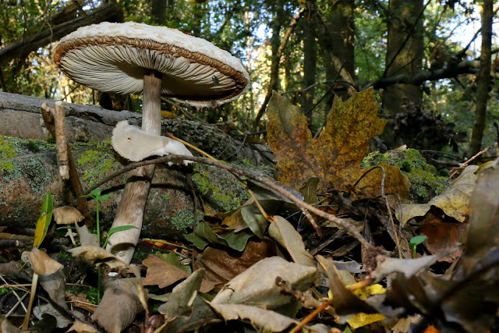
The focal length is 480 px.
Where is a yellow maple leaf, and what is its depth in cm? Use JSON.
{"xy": [329, 145], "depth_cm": 35.1}
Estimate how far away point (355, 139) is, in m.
0.342
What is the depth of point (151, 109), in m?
0.424
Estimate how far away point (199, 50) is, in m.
0.355
